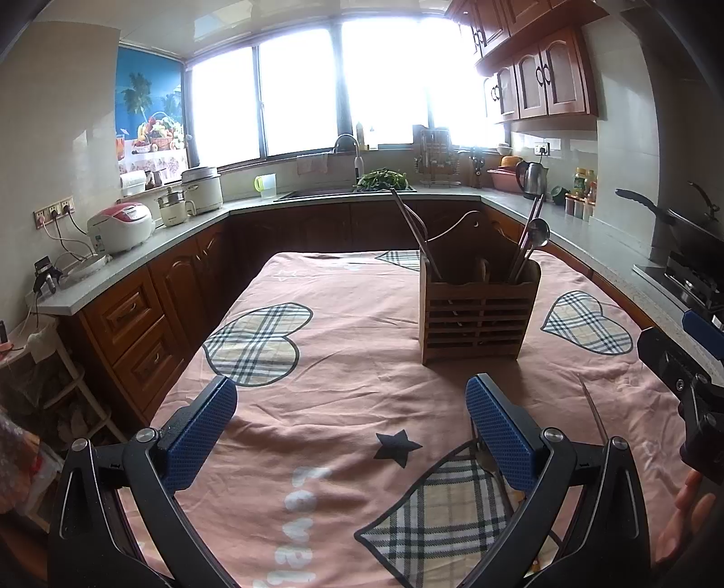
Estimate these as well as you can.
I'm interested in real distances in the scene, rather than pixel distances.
[request] how far between the spot at (208, 255) and the spot at (254, 309)
[reply] 1.019m
[request] Tell me the distance between the spot at (355, 280) and the spot at (443, 68).
[reply] 2.142m
[request] Say whether the spot at (208, 255) sits closer to the lens than the spot at (173, 272) does.
[reply] no
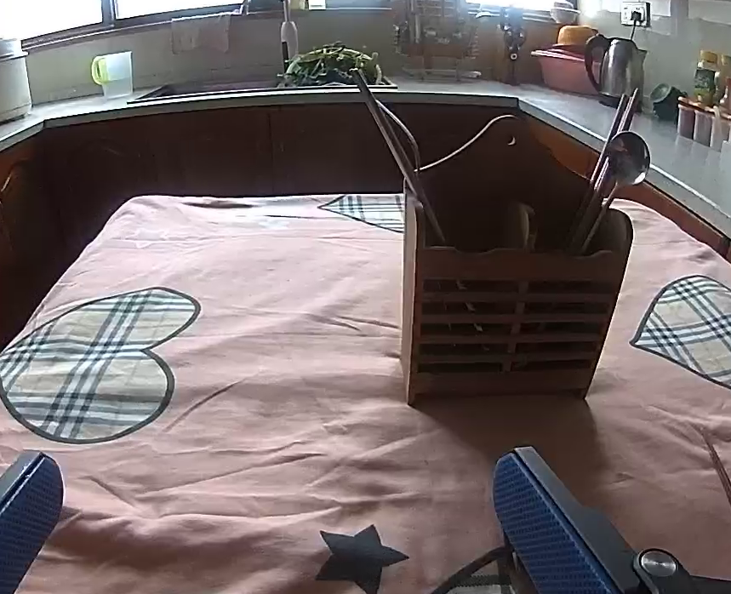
[request] how far between the spot at (79, 474) and the spot at (99, 249)
[reply] 0.366m
[request] Tell me the distance between the spot at (538, 566) and the spot at (54, 160).
[reply] 1.708m
[request] Say whether the spot at (538, 566) sits closer to the lens than the spot at (299, 166) does.
[reply] yes
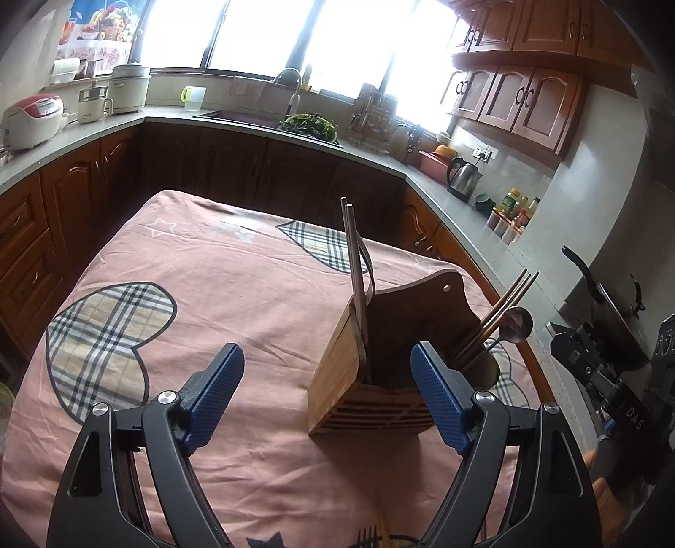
[request] how far between the spot at (282, 207) and the spot at (202, 295)
[reply] 1.103m
[request] Tell me the distance between the spot at (193, 463) and the spot at (354, 451).
[reply] 0.162m
[request] Say whether the spot at (193, 463) sits closer to the lens than the spot at (202, 295) does.
[reply] yes
